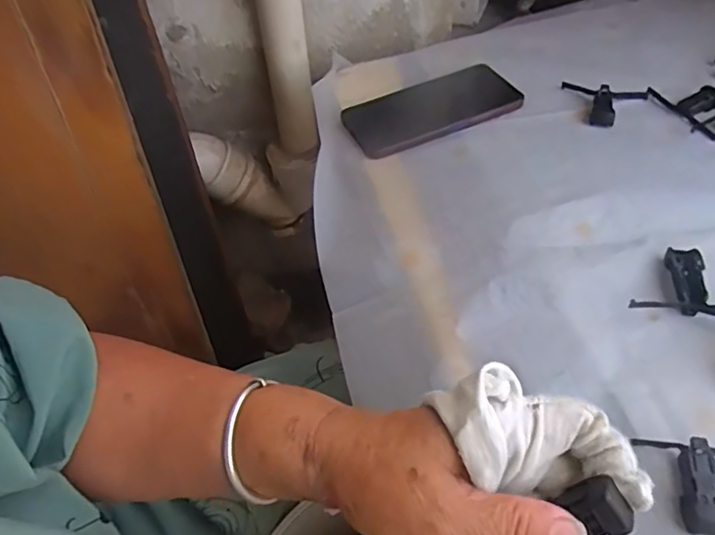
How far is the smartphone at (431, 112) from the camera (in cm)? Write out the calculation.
Edges: (353, 137), (511, 84)
Actual size parallel to the image plane ≈ 16.1 cm
Apparent size = √((511 − 353)² + (137 − 84)²) = 167 px
Focal length ≈ 580 px
Depth = focal length × actual size ÷ apparent size = 580 × 16.1 ÷ 167 = 55.9 cm
